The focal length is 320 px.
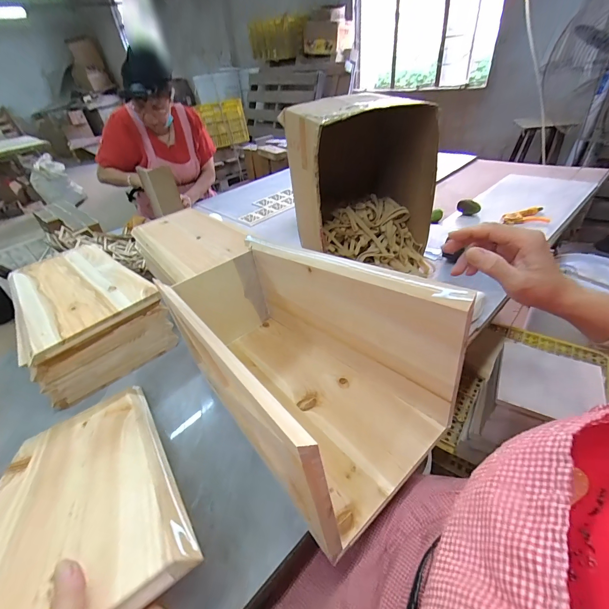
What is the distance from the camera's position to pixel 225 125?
2347 mm

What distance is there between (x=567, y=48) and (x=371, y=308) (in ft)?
5.869

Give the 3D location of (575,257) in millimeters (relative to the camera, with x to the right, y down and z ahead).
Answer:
(1074, -186, 1261)

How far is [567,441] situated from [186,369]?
0.608 metres

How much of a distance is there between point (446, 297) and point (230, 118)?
8.242 ft

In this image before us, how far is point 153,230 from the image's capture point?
88.2 cm

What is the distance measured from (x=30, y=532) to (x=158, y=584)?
0.191 metres

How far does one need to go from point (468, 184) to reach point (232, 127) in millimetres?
1799

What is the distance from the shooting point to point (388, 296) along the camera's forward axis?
431mm

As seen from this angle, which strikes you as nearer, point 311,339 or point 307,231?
point 311,339

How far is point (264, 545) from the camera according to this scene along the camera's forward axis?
404 millimetres

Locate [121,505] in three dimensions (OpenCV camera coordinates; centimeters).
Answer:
(-18.6, 20.4, 32.3)

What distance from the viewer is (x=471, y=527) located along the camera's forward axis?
210 millimetres

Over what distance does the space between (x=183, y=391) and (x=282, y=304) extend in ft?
0.830

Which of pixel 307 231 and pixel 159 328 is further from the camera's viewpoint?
pixel 307 231

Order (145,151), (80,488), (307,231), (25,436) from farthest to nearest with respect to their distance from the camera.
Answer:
(145,151) > (307,231) > (25,436) > (80,488)

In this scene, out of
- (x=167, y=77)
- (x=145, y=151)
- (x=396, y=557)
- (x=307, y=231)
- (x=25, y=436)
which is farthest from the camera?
(x=145, y=151)

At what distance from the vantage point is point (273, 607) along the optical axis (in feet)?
1.506

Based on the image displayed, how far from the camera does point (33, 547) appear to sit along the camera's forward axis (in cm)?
31.3

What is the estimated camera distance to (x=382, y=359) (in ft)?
1.665

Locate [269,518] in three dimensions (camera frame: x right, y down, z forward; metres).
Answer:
(-0.046, 0.284, 0.423)

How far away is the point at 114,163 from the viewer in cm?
135.8
